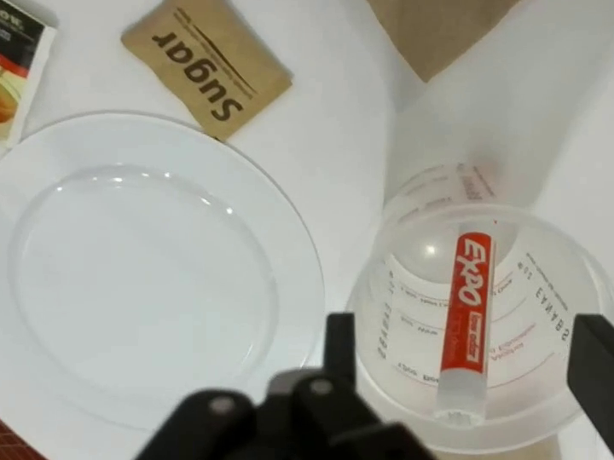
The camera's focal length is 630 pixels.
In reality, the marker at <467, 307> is 0.6 inches wide.
